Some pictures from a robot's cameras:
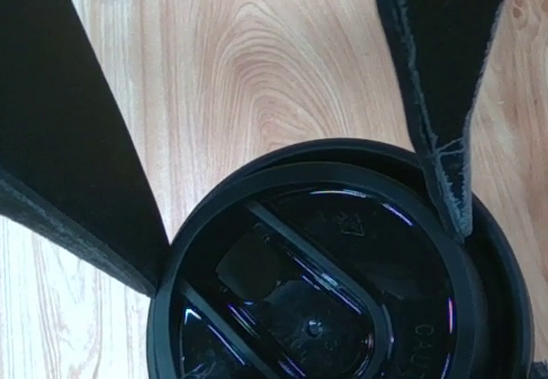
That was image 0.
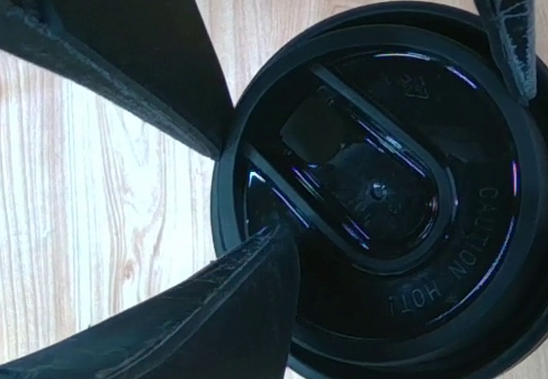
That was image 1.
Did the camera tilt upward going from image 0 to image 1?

no

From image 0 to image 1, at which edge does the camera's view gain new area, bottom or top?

bottom

